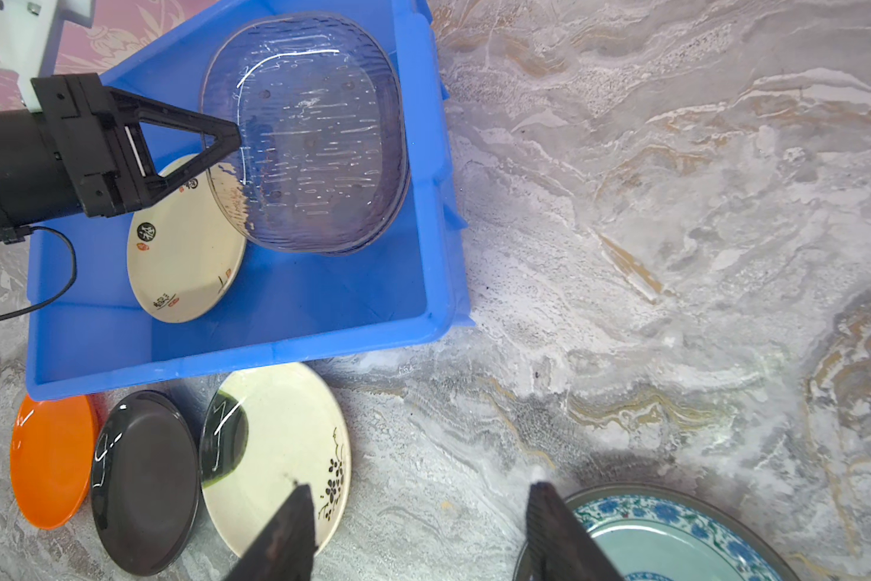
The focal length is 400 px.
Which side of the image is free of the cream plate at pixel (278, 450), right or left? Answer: Right.
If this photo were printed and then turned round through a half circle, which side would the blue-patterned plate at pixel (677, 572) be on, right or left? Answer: Left.
